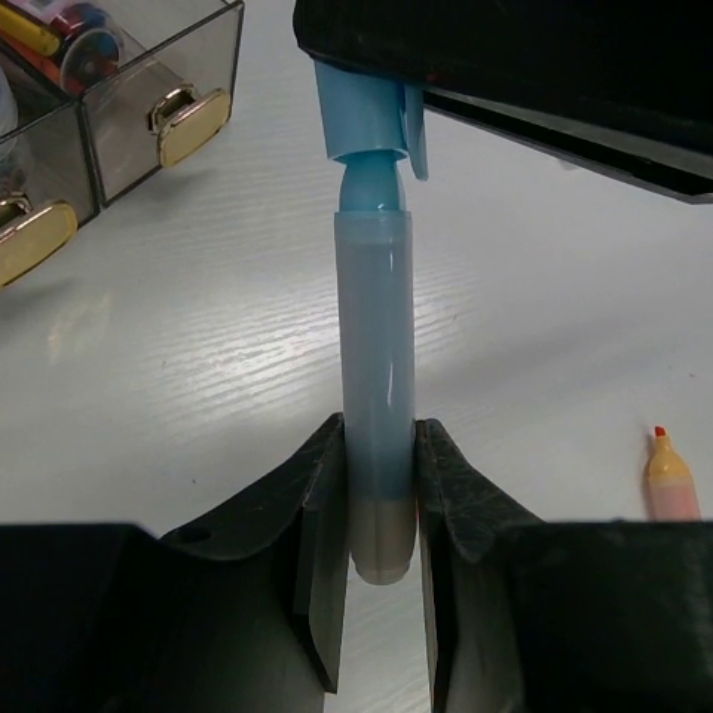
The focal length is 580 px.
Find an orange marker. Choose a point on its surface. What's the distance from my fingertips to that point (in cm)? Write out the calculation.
Where the fingertips would meet: pixel (385, 428), depth ≈ 14.9 cm
Orange marker: pixel (672, 483), depth ≈ 28.6 cm
Ahead = object depth - fingertip depth = 28.6 - 14.9 = 13.7 cm
Right of the fingertips ≈ 13.7 cm
Down from the fingertips ≈ 4.2 cm
Distance = √(ahead² + right² + down²) = √(13.7² + 13.7² + 4.2²) = 19.8 cm
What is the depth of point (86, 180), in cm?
22.1
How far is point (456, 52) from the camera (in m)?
0.09
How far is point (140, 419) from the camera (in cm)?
22.3
